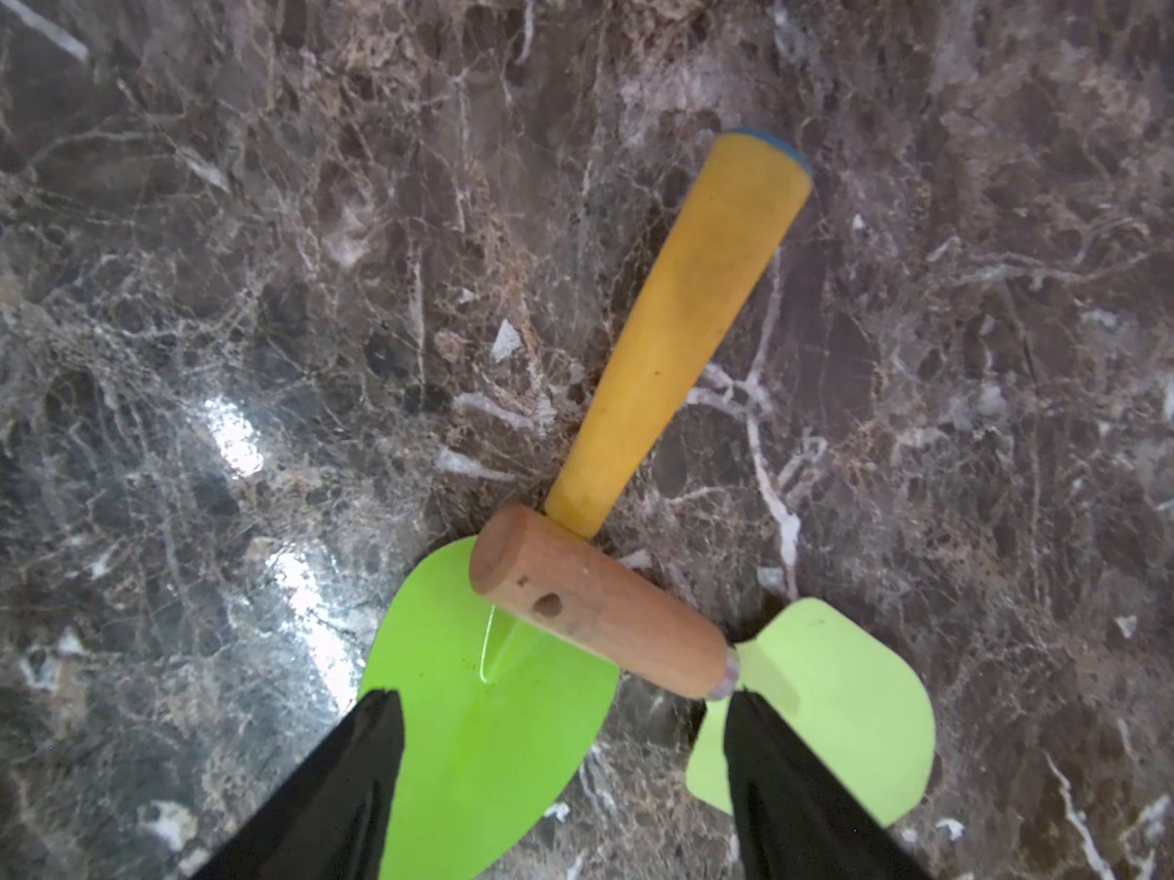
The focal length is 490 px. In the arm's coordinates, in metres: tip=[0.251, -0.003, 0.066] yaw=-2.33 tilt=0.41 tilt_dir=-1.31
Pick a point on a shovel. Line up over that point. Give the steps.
Shovel: pixel (507, 698)
Spot straight below the gripper: (519, 589)
Error right in the picture ≈ -0.004 m
Error up in the picture ≈ -0.027 m
Picture right, in the arm's axes = (cos(yaw), sin(yaw)) = (cos(-2.33), sin(-2.33)) = (-0.688, -0.725)
Picture up, in the arm's axes = (-sin(yaw), cos(yaw)) = (0.725, -0.688)
Move = error right × picture right + error up × picture up = -0.004 × (-0.688, -0.725) + (-0.027) × (0.725, -0.688) = (-0.017, 0.021) m
New position = tip + move = (0.251, -0.003) + (-0.017, 0.021) = (0.234, 0.018) m
Distance to move = √((-0.017)² + 0.021²) = 0.027 m
Lined up to begin with (within 0.02 m)? 0.027 ≥ 0.02, so no
